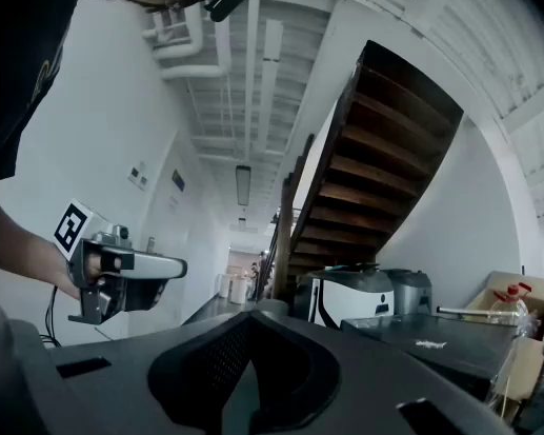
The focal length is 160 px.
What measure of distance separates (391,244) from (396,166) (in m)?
1.022

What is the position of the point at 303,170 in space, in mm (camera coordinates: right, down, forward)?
(374, -560, 1843)

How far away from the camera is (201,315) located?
7.185ft

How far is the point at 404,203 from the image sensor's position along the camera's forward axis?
1.685 m

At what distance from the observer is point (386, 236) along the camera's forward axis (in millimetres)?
1892

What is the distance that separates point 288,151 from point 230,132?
72.9 cm

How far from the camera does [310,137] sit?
1590 mm

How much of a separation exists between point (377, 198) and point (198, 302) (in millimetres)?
3044

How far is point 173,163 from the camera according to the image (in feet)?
4.370

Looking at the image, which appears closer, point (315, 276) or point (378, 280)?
point (378, 280)

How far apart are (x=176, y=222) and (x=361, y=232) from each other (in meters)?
2.250

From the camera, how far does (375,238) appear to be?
6.512 feet

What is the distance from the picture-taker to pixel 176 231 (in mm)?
1536

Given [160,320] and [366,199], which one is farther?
[366,199]

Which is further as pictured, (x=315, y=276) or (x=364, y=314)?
(x=315, y=276)

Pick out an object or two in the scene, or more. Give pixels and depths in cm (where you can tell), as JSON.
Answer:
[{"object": "dark machine", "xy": [427, 340]}, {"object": "wooden staircase", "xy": [373, 140], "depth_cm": 122.9}]

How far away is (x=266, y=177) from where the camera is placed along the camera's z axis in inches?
106.65

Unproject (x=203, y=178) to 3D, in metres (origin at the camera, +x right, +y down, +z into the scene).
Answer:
(-1.021, -0.604, 2.245)
